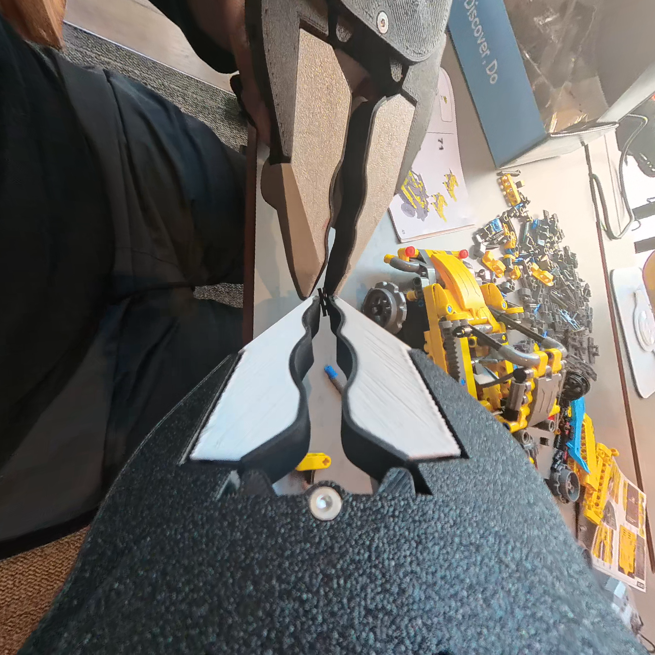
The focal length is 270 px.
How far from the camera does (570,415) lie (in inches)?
13.42

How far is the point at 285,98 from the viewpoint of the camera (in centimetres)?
9.8

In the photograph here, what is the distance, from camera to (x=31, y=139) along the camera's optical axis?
14.8 cm

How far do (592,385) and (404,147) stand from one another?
45.5 centimetres

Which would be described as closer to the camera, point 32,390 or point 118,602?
point 118,602

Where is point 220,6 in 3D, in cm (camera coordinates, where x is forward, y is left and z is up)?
(13.4, 5.2, 15.7)

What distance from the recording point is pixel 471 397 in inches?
3.11

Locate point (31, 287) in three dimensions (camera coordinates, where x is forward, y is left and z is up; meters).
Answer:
(0.147, 0.159, 0.022)

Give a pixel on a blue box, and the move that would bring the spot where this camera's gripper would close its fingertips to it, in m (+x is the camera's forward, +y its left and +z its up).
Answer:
[496,88], offset (0.156, -0.191, 0.254)

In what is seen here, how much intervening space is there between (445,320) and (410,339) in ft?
0.105

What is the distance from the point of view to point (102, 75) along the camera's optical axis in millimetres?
255

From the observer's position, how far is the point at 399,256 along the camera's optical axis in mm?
213

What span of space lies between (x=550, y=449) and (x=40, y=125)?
1.704 ft

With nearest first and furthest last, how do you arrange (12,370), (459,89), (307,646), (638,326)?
(307,646)
(12,370)
(459,89)
(638,326)

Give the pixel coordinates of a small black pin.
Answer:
(323, 301)

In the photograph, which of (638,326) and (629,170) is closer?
(638,326)

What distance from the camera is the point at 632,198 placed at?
1.733 metres

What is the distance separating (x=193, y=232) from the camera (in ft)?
0.896

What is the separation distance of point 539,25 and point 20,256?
1.606 feet
